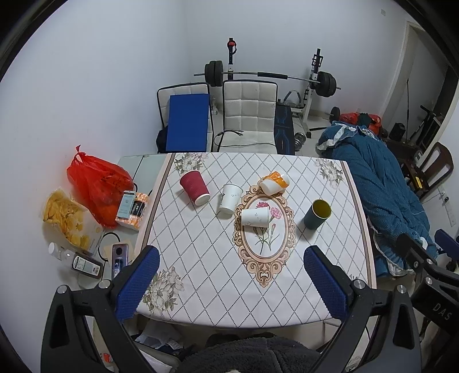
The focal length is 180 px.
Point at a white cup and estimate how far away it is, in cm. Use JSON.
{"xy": [251, 217], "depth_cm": 55.1}
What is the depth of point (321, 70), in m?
1.639
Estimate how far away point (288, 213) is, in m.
0.617
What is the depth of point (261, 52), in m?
1.576
